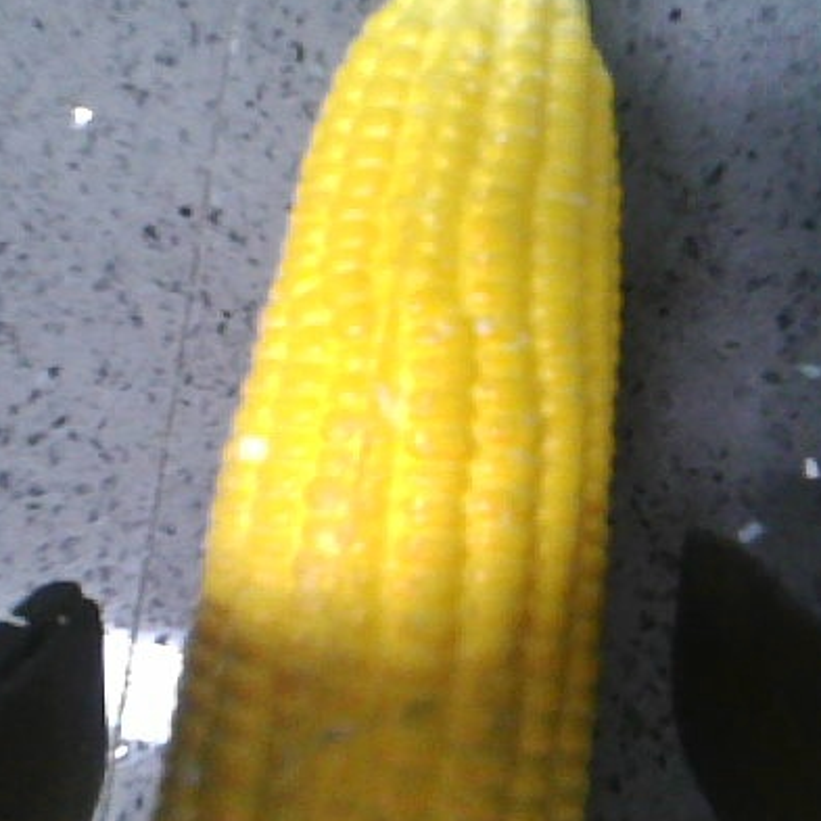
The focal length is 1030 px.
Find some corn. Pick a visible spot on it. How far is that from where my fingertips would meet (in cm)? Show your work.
Where the fingertips would meet: at (402, 650), depth ≈ 11.7 cm
Corn: at (389, 705), depth ≈ 10.5 cm
Ahead = object depth − fingertip depth = 10.5 − 11.7 = -1.2 cm
Right of the fingertips ≈ -0.2 cm
Down from the fingertips ≈ 0.2 cm
Distance = √(ahead² + right² + down²) = √((-1.2)² + (-0.2)² + 0.2²) = 1.2 cm
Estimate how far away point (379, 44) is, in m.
0.13
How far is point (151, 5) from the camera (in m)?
0.17
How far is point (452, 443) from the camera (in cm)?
11.1
